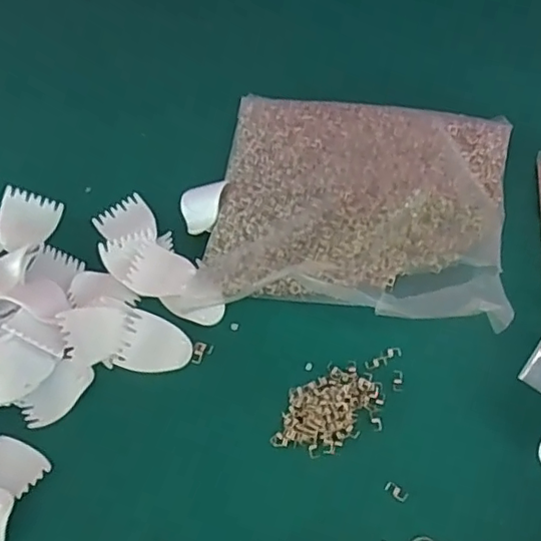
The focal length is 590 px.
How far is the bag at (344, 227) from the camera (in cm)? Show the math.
Opposite edges: (176, 300), (510, 324)
True size ≈ 25.9 cm
Size in pixels = √((510 − 176)² + (324 − 300)²) = 335 px
Distance = focal length × true size / size in pixels = 590 × 25.9 / 335 = 45.6 cm
